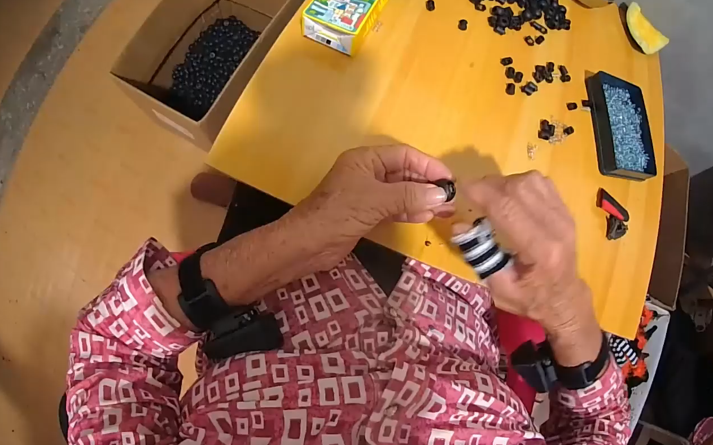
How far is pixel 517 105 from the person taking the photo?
0.364 meters

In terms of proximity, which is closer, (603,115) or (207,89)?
(603,115)

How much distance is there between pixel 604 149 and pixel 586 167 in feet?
0.125

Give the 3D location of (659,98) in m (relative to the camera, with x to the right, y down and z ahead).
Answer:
(0.547, -0.209, 0.418)

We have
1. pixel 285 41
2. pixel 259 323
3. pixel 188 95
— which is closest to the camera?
pixel 259 323

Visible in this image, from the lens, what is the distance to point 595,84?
1.212 ft

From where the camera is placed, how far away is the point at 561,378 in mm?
278

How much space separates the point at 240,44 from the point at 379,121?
0.653 meters

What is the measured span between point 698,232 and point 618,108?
1.244 metres

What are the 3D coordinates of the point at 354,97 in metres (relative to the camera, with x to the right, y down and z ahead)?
(-0.002, -0.128, 0.343)

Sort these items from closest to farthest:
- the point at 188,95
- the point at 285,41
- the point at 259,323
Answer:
the point at 259,323 < the point at 285,41 < the point at 188,95

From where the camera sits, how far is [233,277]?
0.796 feet

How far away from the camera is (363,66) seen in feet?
1.136

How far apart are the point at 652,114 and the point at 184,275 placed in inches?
27.32

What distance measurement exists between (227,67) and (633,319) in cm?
98.8

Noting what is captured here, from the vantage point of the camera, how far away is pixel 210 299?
0.798 feet

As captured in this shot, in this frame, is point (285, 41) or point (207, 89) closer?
point (285, 41)

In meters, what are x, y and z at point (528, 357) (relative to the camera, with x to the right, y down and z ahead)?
(0.168, 0.139, 0.299)

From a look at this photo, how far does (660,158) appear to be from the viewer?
0.402 meters

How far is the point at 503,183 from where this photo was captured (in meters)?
0.234

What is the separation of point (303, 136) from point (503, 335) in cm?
33.6

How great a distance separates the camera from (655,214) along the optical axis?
384 mm
